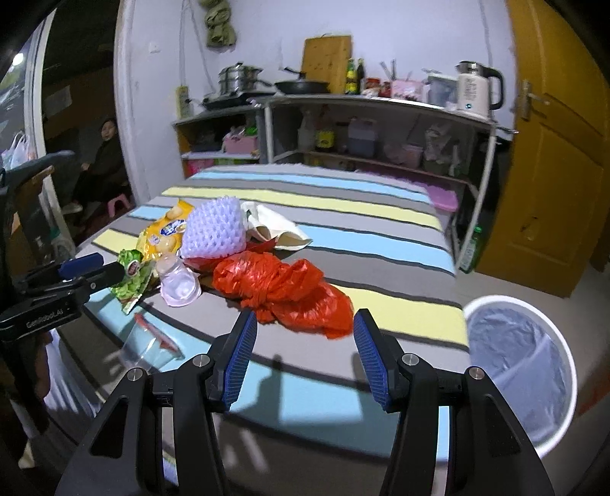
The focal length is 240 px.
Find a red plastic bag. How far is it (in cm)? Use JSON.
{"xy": [293, 295], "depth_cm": 16.4}
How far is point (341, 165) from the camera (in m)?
1.290
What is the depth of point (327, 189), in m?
0.433
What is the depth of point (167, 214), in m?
0.295
